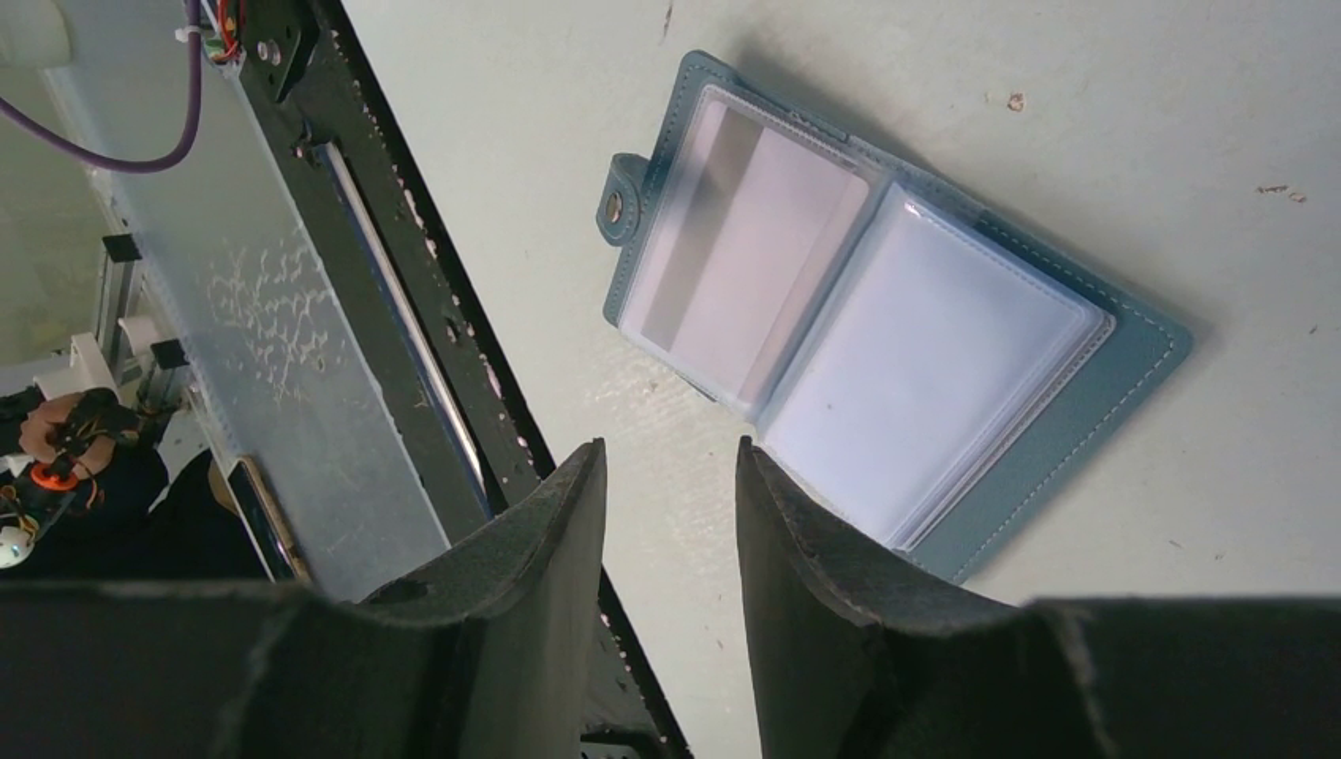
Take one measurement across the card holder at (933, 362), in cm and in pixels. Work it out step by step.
Actual span ~ 15.4 cm
Edge pixels: (611, 176), (1080, 464)
Span in pixels = sqrt((1080 - 611)**2 + (464 - 176)**2) = 550 px
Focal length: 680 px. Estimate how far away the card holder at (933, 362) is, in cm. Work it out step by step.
Distance from the camera = focal length * actual span / span in pixels = 680 * 15.4 / 550 = 19.0 cm
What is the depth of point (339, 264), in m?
0.421
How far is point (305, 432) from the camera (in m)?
0.538
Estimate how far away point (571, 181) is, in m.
0.278
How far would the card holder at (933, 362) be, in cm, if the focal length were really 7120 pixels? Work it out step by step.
Distance from the camera = focal length * actual span / span in pixels = 7120 * 15.4 / 550 = 199.4 cm
